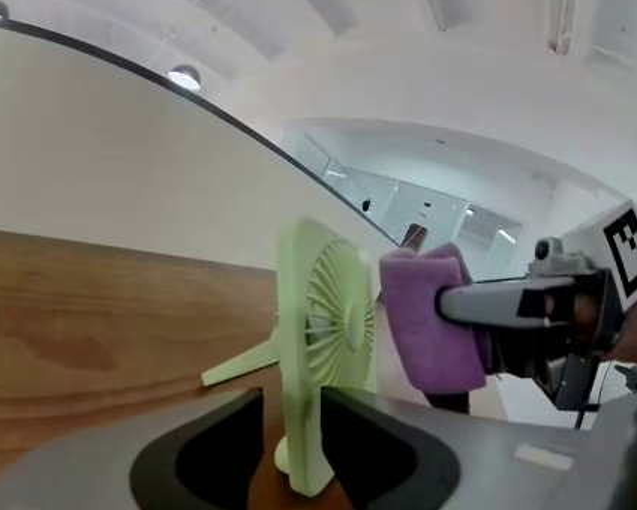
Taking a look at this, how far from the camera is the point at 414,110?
1.957 m

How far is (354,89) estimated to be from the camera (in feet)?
7.860

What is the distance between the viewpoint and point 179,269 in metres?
0.319

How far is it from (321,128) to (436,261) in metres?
3.446

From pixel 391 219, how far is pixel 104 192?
4117 millimetres

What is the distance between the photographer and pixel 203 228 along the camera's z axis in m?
0.390

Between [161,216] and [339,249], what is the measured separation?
32.6 cm

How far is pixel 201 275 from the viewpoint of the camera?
33.9 cm

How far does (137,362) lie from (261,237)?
39.9 centimetres

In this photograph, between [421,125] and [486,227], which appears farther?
[486,227]

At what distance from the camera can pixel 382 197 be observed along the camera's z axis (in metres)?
4.120

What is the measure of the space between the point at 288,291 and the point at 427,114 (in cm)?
244.5

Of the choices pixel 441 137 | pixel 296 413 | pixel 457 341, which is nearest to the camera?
pixel 296 413

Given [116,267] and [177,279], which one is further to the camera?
[177,279]

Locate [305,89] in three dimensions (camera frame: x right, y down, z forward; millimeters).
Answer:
(-152, -2352, 2873)

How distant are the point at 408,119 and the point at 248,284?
2334 millimetres

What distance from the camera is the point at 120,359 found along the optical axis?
4.69 inches

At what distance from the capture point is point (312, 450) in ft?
0.296

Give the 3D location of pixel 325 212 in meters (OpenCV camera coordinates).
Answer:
(0.022, -0.124, 0.654)

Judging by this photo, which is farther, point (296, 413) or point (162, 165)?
point (162, 165)

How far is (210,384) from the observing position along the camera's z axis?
0.468 feet

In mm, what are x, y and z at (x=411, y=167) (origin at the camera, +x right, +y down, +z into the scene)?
(1495, -1423, 3475)

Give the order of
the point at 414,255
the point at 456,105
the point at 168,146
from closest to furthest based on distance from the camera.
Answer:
1. the point at 414,255
2. the point at 168,146
3. the point at 456,105
